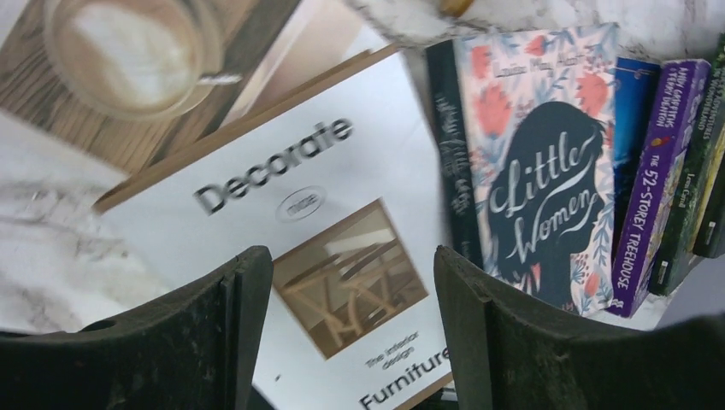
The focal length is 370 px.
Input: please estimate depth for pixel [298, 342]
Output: 21.7cm.
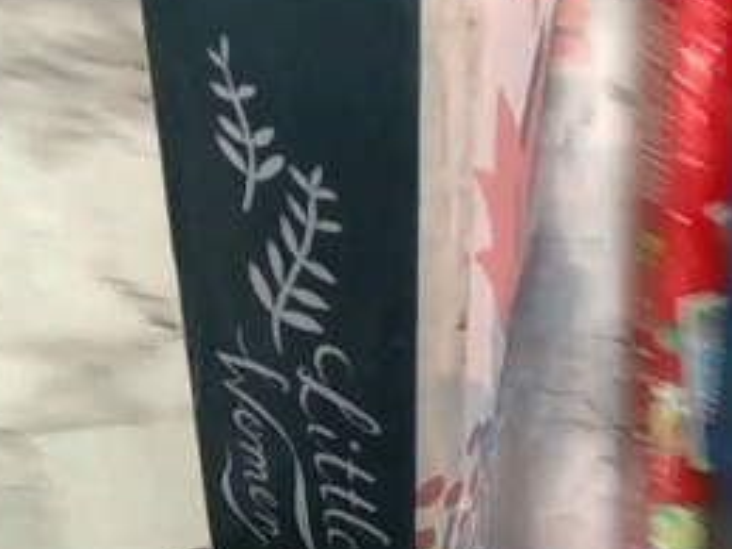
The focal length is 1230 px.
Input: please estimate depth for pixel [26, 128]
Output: 23.8cm.
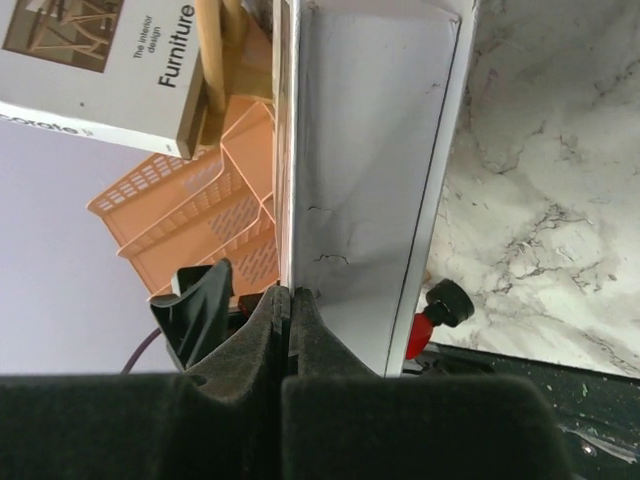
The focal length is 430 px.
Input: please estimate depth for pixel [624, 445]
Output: 31.1cm.
